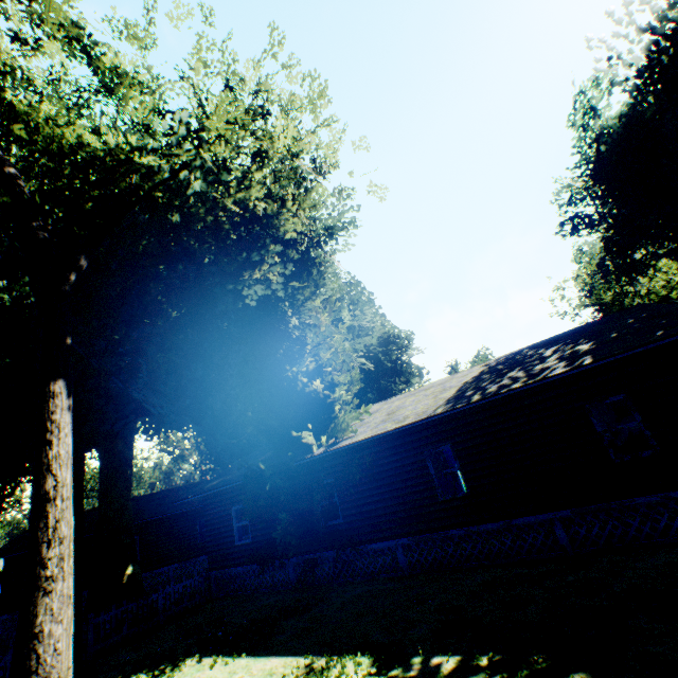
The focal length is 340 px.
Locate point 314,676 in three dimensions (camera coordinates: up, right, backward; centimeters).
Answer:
(-664, -49, -667)

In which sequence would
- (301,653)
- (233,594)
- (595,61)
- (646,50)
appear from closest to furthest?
1. (301,653)
2. (233,594)
3. (646,50)
4. (595,61)

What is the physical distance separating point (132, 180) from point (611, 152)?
2867 cm

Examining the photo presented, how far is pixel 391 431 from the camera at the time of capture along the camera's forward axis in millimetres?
11336

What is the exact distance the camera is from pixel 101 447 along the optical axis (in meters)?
16.1

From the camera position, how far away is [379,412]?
15414mm

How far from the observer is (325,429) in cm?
1532

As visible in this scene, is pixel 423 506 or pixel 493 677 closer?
pixel 493 677

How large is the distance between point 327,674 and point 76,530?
10.0 meters

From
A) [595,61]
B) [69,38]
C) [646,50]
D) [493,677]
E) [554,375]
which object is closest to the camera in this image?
[493,677]

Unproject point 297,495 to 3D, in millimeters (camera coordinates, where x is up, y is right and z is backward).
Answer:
(-6356, -1702, -13789)

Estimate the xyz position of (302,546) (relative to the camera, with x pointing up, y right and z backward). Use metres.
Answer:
(-7.83, -1.38, -12.82)

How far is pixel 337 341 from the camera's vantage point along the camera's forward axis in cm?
1678

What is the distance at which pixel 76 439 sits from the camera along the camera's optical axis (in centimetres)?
1282

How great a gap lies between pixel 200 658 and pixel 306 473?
6.27 meters

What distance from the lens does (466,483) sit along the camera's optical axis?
10.9 metres

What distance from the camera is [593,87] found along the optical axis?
90.4 ft

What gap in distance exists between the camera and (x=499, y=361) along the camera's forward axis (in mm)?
14594

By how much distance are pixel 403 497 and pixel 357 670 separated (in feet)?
19.0

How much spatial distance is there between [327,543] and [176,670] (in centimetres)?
554

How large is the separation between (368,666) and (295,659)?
82.6 inches
